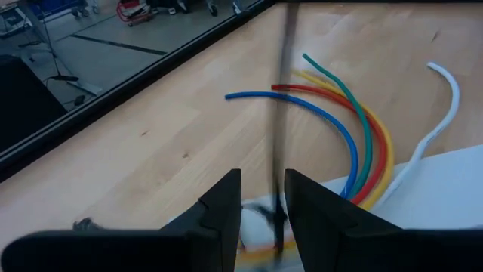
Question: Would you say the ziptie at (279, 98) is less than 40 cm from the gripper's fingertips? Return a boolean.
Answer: true

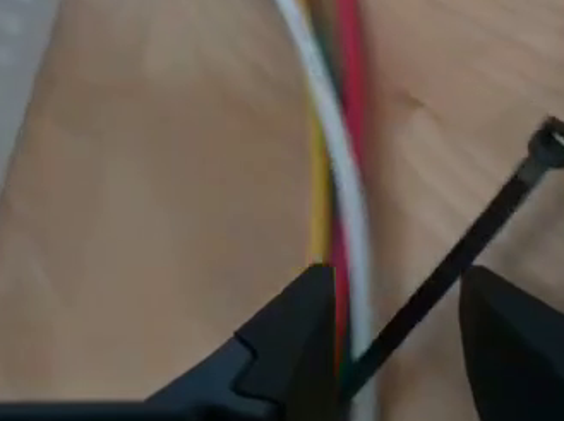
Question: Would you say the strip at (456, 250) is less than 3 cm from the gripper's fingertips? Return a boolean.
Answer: true

